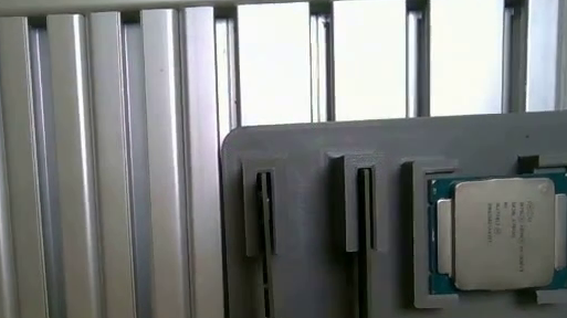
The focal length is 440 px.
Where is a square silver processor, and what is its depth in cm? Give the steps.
Position in the image: (503, 216)
Endpoints: (503, 179), (505, 289)
Span in the image = √((505 − 503)² + (289 − 179)²) = 110 px
Actual span ≈ 4.2 cm
Distance from the camera = focal length × actual span ÷ span in the image = 440 × 4.2 ÷ 110 = 16.8 cm
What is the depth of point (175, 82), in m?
0.185
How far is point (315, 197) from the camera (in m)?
0.179
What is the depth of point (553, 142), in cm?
17.4
